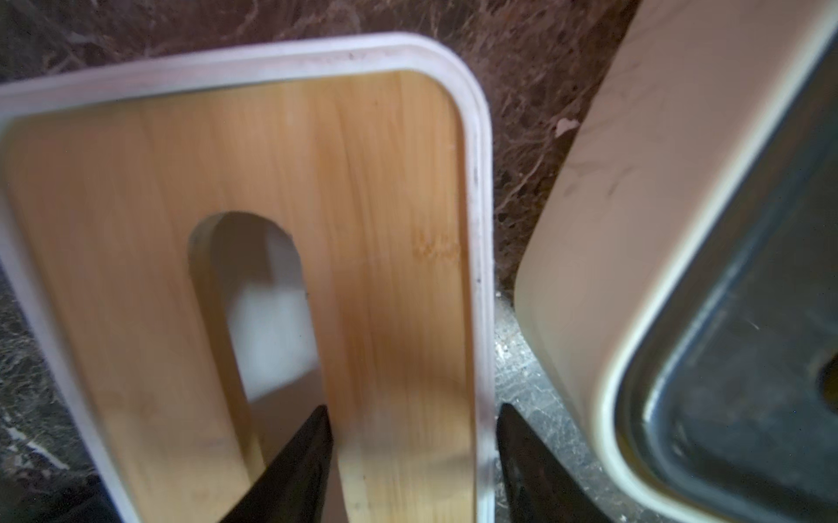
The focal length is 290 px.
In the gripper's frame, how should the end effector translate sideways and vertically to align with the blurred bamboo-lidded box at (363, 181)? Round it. It's 0.01 m to the left and 0.07 m up.
